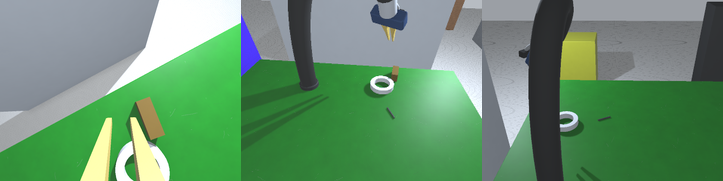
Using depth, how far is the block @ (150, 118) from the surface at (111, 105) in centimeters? The distance is about 10.0cm.
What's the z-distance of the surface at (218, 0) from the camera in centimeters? I'd say 104.4cm.
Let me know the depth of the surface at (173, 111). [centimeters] Close to 28.1cm.
